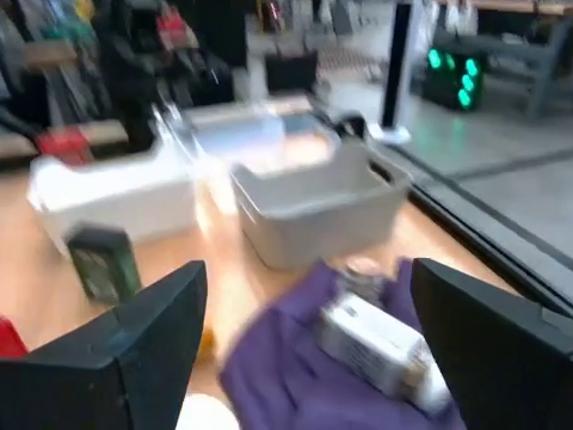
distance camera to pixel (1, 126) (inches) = 25.1
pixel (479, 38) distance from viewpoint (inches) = 138.0
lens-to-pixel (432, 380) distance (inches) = 11.1
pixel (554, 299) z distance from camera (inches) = 15.1
